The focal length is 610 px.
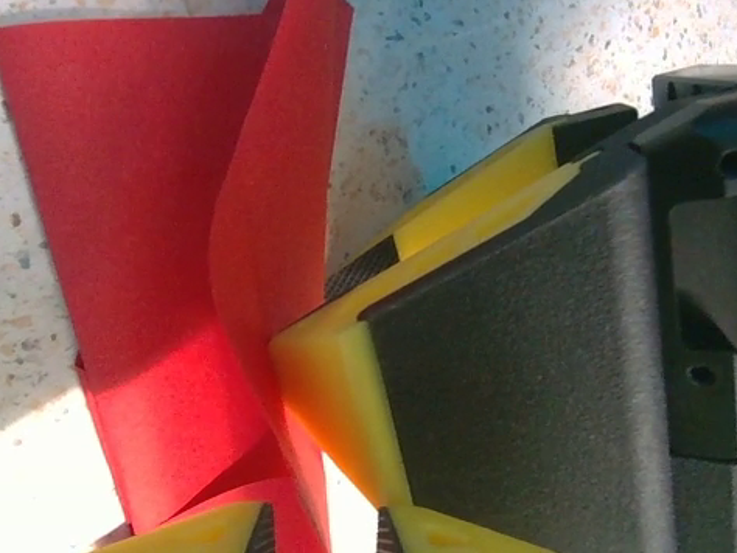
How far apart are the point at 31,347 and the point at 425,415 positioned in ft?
0.240

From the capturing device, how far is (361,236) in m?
0.151

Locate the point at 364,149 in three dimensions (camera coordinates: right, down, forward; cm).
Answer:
(-0.1, -3.0, 14.8)

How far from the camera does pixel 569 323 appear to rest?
75 mm

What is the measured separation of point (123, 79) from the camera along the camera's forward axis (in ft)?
0.360

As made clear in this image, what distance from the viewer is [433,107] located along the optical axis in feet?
0.527

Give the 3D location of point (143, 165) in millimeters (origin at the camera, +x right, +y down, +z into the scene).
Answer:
(-43, -21, 114)

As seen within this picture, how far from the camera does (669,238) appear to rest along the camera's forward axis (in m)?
0.075

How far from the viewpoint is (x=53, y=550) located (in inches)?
4.41

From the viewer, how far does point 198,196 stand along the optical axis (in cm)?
12.1

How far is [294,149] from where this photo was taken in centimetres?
12.4

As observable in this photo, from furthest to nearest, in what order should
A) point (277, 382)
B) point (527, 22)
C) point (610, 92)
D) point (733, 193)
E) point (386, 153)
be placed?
1. point (610, 92)
2. point (527, 22)
3. point (386, 153)
4. point (277, 382)
5. point (733, 193)

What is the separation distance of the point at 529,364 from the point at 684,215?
26mm

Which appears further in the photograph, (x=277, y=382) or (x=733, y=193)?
(x=277, y=382)

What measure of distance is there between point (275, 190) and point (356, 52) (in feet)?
0.141

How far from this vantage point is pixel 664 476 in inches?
3.12

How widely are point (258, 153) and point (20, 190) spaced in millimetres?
44

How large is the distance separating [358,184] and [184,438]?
72 millimetres

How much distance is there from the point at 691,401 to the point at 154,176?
0.318 feet

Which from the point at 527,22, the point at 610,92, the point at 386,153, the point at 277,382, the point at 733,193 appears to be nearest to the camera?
the point at 733,193

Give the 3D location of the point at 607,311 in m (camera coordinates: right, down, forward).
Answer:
(0.028, 0.004, 0.073)

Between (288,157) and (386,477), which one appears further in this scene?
(288,157)

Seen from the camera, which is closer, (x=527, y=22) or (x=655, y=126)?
(x=655, y=126)
